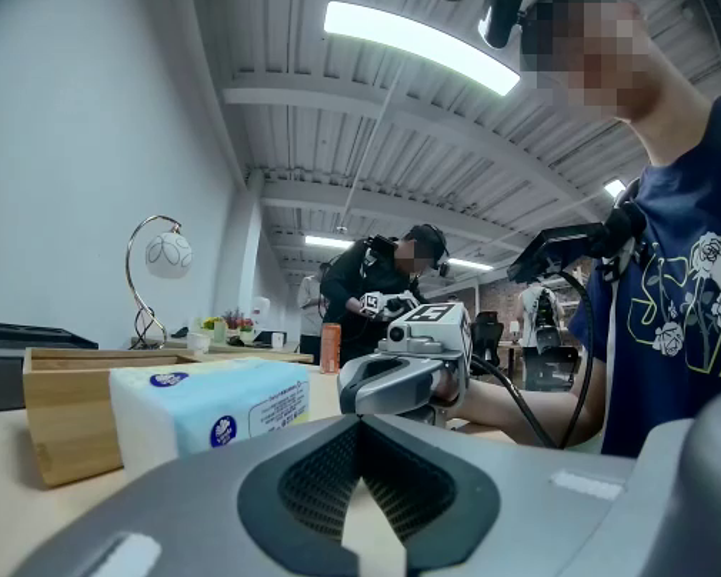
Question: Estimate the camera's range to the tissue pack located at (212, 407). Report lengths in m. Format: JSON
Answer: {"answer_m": 0.08}

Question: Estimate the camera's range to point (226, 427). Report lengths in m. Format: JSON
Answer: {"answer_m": 0.08}

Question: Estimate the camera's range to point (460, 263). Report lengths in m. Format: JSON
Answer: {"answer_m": 4.36}

